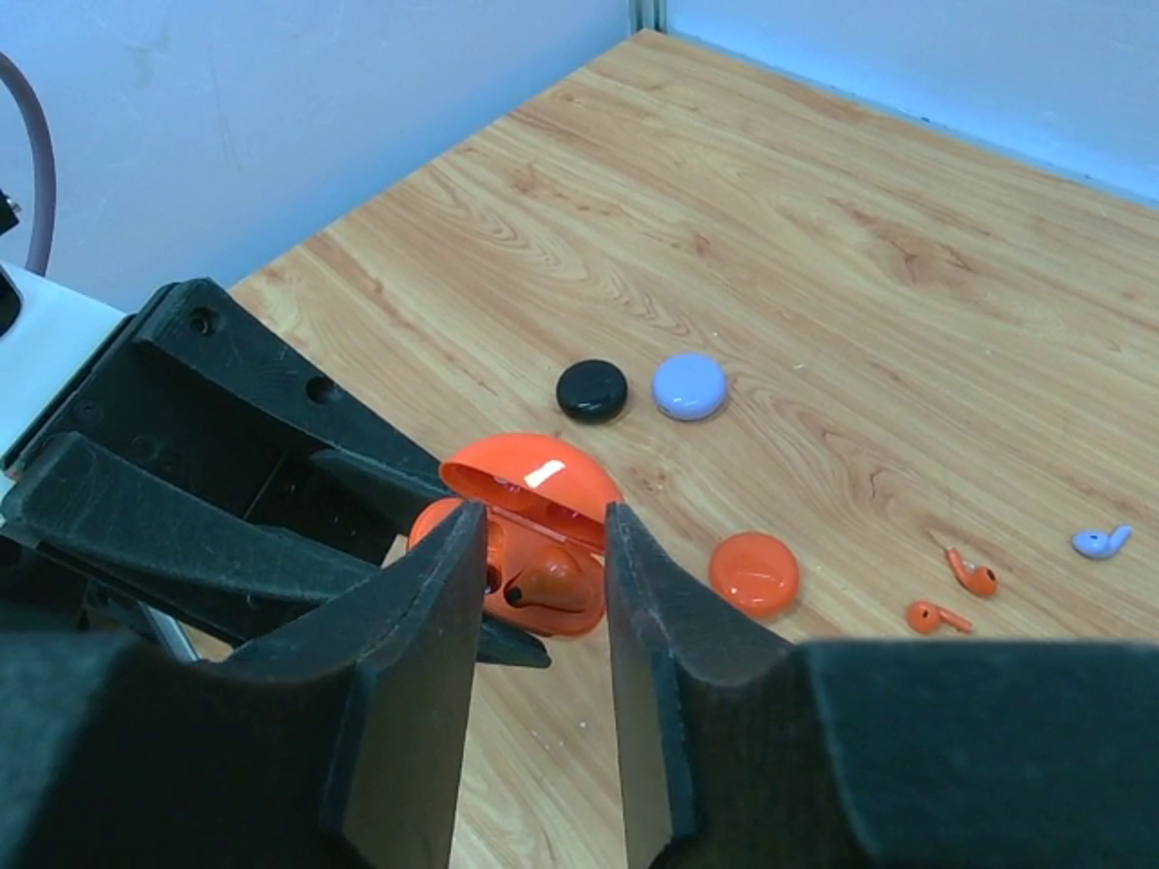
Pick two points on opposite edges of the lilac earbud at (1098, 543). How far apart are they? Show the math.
Physical size ≈ 2.8 cm
Endpoints: (1075, 547), (1127, 540)
Apparent size = √((1127 − 1075)² + (547 − 540)²) = 52 px
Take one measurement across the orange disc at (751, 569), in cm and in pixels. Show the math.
Physical size ≈ 5.0 cm
Endpoints: (717, 546), (795, 598)
Apparent size = √((795 − 717)² + (598 − 546)²) = 94 px
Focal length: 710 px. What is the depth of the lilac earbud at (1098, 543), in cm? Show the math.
Distance = focal length × physical size / apparent size = 710 × 2.8 / 52 = 38.2 cm
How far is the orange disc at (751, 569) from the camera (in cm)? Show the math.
Distance = focal length × physical size / apparent size = 710 × 5.0 / 94 = 37.8 cm
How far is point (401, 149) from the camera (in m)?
0.70
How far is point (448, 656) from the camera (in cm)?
11.0
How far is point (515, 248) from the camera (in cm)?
60.0
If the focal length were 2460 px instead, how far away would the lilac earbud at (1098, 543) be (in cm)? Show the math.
Distance = focal length × physical size / apparent size = 2460 × 2.8 / 52 = 132.5 cm
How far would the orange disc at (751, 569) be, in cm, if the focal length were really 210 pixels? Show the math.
Distance = focal length × physical size / apparent size = 210 × 5.0 / 94 = 11.2 cm
